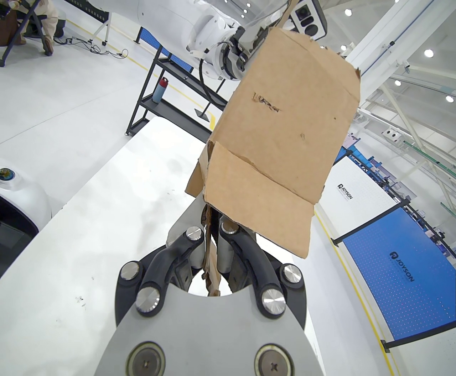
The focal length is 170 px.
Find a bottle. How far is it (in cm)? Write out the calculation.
Position in the image: (157, 95)
Endpoints: (154, 102), (166, 78)
Size in pixels = √((166 − 154)² + (102 − 78)²) = 27 px
True size ≈ 21.2 cm
Distance from the camera = focal length × true size / size in pixels = 170 × 21.2 / 27 = 133.5 cm
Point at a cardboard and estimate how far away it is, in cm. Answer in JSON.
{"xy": [269, 153], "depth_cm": 9.2}
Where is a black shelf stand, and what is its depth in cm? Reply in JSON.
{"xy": [165, 110], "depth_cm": 133.4}
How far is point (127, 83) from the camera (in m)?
1.84
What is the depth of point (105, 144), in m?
1.12
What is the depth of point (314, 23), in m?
0.23
